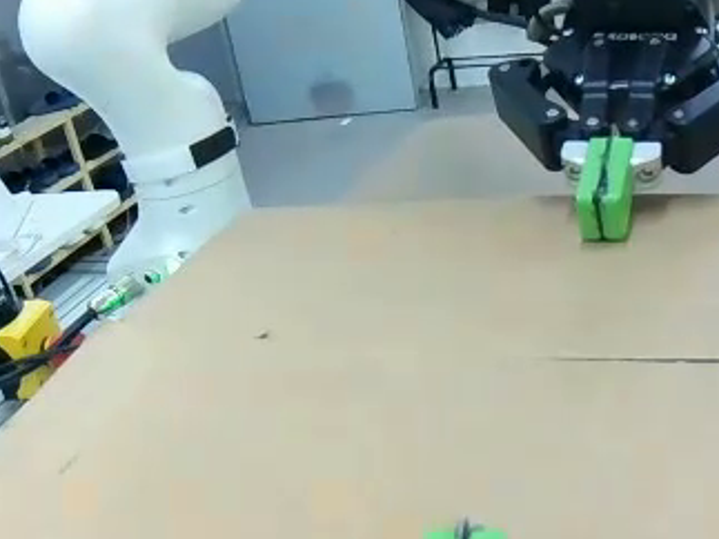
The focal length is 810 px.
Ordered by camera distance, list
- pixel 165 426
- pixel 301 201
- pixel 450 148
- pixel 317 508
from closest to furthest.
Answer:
pixel 317 508, pixel 165 426, pixel 450 148, pixel 301 201

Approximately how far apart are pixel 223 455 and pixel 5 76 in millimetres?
3333

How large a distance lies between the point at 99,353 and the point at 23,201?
3.279 ft

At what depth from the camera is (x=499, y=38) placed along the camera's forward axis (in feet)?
12.550

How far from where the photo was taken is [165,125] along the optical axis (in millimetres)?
718

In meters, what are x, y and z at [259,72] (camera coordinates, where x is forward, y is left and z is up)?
(4.018, 0.522, 1.019)

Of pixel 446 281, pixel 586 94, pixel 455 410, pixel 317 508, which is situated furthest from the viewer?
pixel 586 94

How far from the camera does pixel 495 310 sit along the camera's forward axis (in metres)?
0.264

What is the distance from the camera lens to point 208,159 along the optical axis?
750mm

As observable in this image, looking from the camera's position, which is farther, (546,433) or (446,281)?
(446,281)

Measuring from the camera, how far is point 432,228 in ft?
1.093

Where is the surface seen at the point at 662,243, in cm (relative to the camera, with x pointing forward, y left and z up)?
(28.3, -11.2, 1.1)

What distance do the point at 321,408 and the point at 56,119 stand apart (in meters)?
2.905

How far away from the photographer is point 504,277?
0.284m

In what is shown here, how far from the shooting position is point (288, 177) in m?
3.380

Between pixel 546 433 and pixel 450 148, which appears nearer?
pixel 546 433

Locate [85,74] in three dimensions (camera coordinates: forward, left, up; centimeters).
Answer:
(65.3, 23.8, 17.2)

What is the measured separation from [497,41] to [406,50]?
0.474 meters

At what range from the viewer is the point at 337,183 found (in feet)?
10.498

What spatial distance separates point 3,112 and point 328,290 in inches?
127.50

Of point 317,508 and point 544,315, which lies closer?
point 317,508

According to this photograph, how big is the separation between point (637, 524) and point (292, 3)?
12.739 ft

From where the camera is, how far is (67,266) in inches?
44.08
